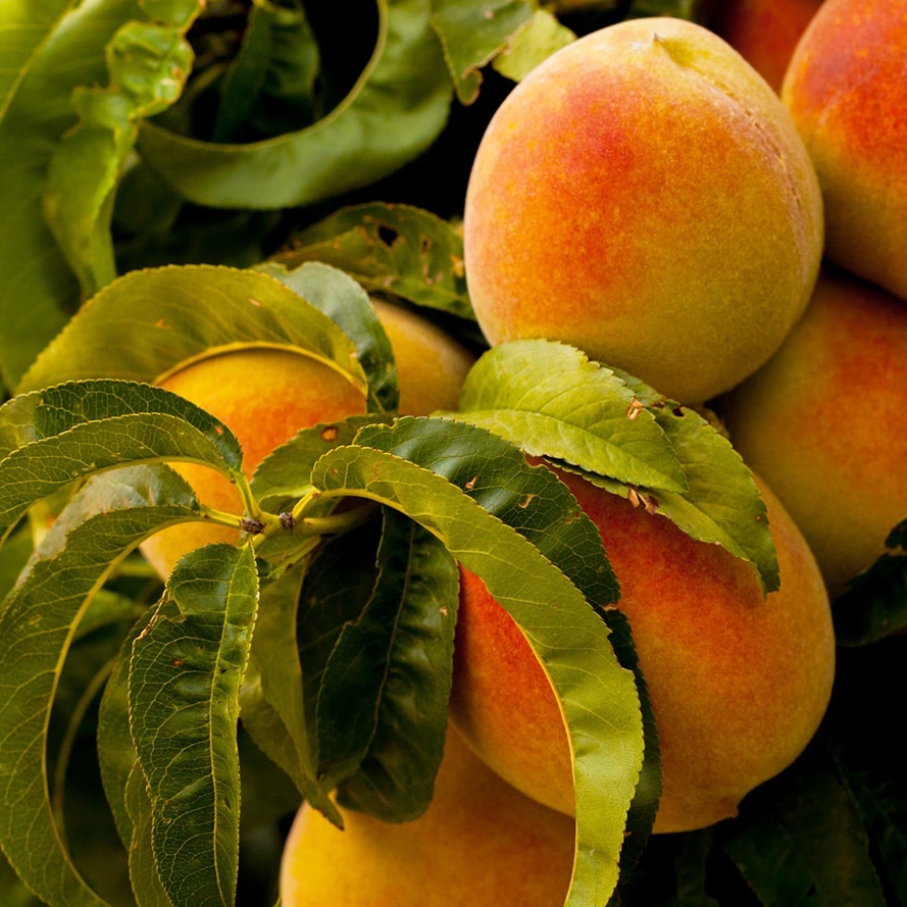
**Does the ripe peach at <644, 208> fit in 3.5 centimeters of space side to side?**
No.

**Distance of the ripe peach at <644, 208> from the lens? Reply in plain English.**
It's 30.4 centimeters away.

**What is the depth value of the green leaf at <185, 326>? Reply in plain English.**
The green leaf at <185, 326> sits about 33.5 centimeters away.

